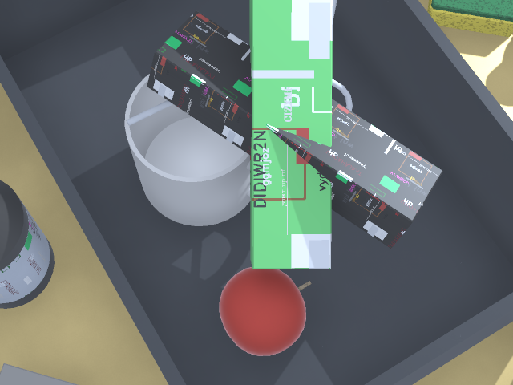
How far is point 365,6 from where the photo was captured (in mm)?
636

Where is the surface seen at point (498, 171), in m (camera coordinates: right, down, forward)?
(0.158, -0.014, 0.579)

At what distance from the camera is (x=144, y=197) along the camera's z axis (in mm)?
652

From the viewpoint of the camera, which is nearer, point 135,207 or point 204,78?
point 204,78

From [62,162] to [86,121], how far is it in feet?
0.12

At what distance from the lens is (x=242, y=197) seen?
0.63m

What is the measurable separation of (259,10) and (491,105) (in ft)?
0.51

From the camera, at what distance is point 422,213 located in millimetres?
648

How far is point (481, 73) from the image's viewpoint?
69.4 cm

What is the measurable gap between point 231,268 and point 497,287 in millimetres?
190

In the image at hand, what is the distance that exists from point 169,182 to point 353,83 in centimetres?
19.2

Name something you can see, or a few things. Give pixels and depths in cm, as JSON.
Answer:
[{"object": "box", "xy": [356, 153], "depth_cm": 53.6}]

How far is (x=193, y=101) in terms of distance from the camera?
1.812 feet

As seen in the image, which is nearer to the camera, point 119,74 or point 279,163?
point 279,163

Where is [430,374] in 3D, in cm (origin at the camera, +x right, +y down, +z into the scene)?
(12.0, 12.6, 60.8)

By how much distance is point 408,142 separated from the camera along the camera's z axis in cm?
66.9

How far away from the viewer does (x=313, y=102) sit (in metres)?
0.53

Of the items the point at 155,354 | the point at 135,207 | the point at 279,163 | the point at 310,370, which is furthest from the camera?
the point at 135,207
